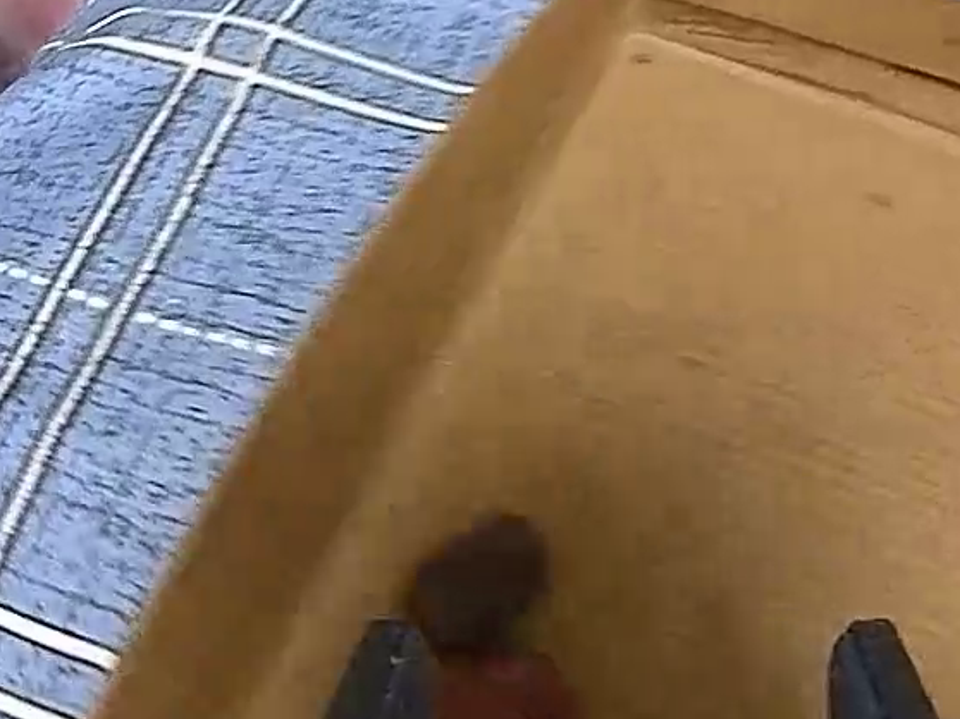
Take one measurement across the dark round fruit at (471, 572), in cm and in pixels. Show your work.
True size ≈ 2.0 cm
Endpoints: (447, 540), (516, 630)
Size in the image = √((516 - 447)² + (630 - 540)²) = 113 px
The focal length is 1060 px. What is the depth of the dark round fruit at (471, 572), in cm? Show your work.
Depth = focal length × true size / size in the image = 1060 × 2.0 / 113 = 18.8 cm
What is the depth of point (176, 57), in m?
0.240
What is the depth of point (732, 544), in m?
0.191
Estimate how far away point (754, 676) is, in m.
0.177
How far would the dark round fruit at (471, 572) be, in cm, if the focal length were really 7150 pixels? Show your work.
Depth = focal length × true size / size in the image = 7150 × 2.0 / 113 = 126.5 cm
